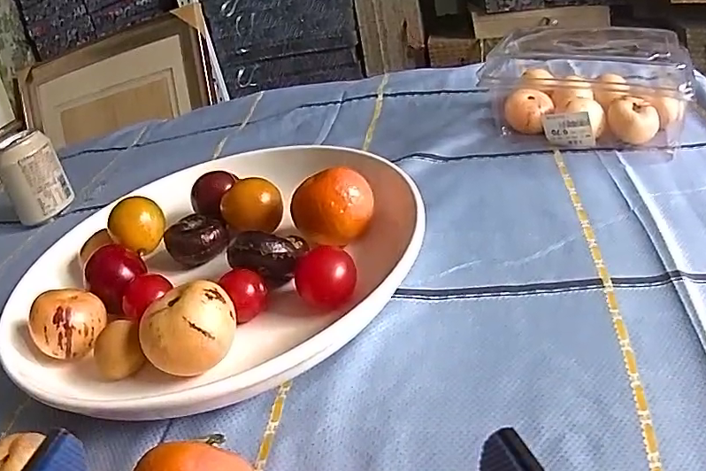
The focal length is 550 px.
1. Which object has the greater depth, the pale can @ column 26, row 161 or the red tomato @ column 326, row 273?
pale can
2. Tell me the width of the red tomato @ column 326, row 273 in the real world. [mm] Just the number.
30
